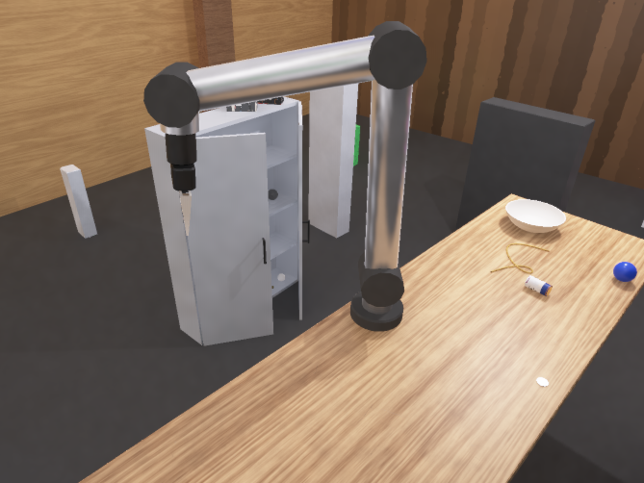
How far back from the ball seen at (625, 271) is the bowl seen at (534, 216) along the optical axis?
325mm

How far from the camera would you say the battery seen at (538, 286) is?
1273mm

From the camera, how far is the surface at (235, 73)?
865mm

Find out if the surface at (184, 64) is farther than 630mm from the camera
yes

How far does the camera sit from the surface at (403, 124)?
905mm

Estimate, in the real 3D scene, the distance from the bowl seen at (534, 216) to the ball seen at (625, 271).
381mm

